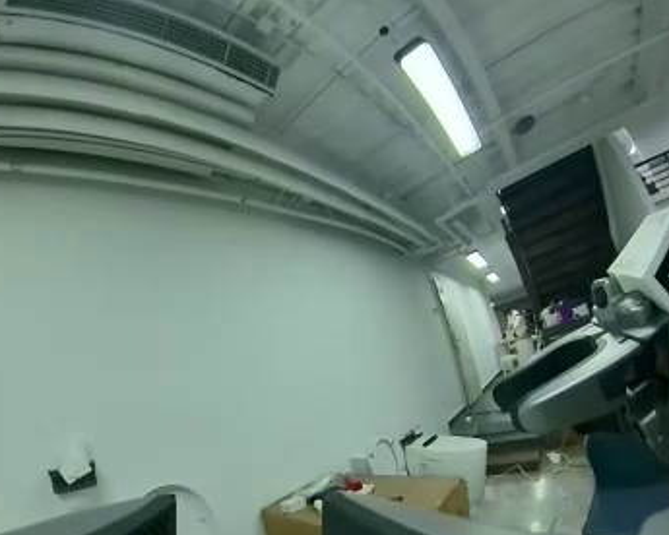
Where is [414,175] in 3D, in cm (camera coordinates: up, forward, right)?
(97.1, 324.7, 83.8)

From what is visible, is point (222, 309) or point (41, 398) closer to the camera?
point (41, 398)

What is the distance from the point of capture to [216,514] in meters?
0.932

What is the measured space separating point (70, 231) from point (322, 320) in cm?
172.1

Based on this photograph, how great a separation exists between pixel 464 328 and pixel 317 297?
3835 millimetres

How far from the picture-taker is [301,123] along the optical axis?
7.286 ft

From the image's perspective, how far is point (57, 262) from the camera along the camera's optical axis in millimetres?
960

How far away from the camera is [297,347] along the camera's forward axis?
6.073 feet

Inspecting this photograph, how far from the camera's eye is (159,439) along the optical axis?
935mm

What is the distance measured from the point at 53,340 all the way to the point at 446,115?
2559mm

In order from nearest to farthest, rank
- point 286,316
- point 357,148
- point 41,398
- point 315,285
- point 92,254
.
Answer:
point 41,398
point 92,254
point 286,316
point 315,285
point 357,148

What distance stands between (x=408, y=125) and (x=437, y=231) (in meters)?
1.850

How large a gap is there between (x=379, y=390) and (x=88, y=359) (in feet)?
7.126

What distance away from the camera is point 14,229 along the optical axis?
0.861 metres

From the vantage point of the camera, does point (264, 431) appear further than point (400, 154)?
No

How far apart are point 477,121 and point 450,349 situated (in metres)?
3.081

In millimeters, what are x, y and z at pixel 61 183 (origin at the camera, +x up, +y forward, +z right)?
(553, 1143, -1343)

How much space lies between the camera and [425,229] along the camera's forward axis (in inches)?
144.87

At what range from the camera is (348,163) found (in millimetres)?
2825

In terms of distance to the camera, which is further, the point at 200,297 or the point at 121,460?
the point at 200,297

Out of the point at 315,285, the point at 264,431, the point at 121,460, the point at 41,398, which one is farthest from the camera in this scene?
the point at 315,285

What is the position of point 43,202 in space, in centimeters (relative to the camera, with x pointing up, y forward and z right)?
(43.4, 102.6, -134.9)

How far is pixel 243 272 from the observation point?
1802 millimetres
